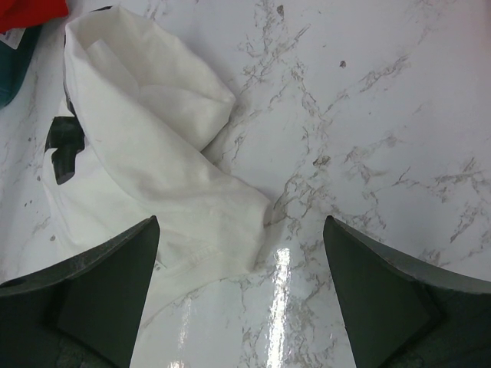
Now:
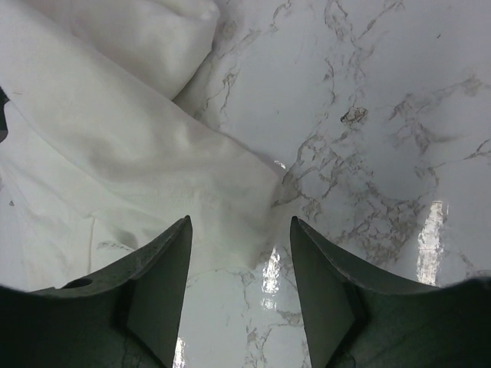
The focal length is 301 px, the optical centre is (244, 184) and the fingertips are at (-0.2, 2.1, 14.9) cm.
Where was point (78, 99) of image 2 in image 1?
[139, 144]
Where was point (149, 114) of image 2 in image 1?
[183, 158]
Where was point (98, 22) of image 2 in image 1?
[155, 101]
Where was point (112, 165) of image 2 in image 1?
[153, 191]
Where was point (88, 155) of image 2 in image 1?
[137, 184]
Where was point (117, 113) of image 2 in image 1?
[163, 154]
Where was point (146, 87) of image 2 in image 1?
[185, 139]
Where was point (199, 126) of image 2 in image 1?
[216, 169]
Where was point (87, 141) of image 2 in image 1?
[138, 174]
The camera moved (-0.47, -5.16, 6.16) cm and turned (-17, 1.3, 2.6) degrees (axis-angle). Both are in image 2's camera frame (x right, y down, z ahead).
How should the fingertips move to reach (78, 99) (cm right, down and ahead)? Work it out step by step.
Match in image 1: (139, 144)
Lens distortion: small
Corrected for the turn = (139, 144) rotated by (17, -1.3, -2.6) degrees = (118, 51)
Disparity in y = 51 - 99 = -48 px
Pixels from centre = 51 - 184 = -133 px
Depth = (focal length * move down - pixels from centre * move ahead) / disparity = (301 * (-5.16) - (-133) * 6.16) / (-48) = (-1553.16 - (-819.28)) / (-48) = -733.88 / (-48) = 15.3 cm
Right of the camera: about -8.6 cm
Down from the camera: about -4.4 cm
From the fingertips = (right, down, depth) - fingertips = (-8.6, -4.4, 15.3) - (-0.2, 2.1, 14.9) = (-8.4, -6.5, 0.4) cm
Is that point where the fingertips would close? no
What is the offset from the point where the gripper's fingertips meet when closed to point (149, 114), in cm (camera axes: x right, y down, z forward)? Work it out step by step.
Match in image 1: (183, 158)
Lens distortion: small
Corrected for the turn = (183, 158) rotated by (17, -1.3, -2.6) degrees = (168, 66)
Disparity in y = 66 - 114 = -48 px
Pixels from centre = 66 - 184 = -118 px
Depth = (focal length * move down - pixels from centre * move ahead) / disparity = (301 * (-5.16) - (-118) * 6.16) / (-48) = (-1553.16 - (-726.88)) / (-48) = -826.28 / (-48) = 17.2 cm
Right of the camera = (x - centre x) * depth / focal length = (149 - 244) * 17.2 / 301 = -5.4 cm
Down from the camera = (y - centre y) * depth / focal length = (114 - 184) * 17.2 / 301 = -4.0 cm
From the fingertips = (right, down, depth) - fingertips = (-5.4, -4.0, 17.2) - (-0.2, 2.1, 14.9) = (-5.2, -6.1, 2.3) cm
Is that point where the fingertips would close? no
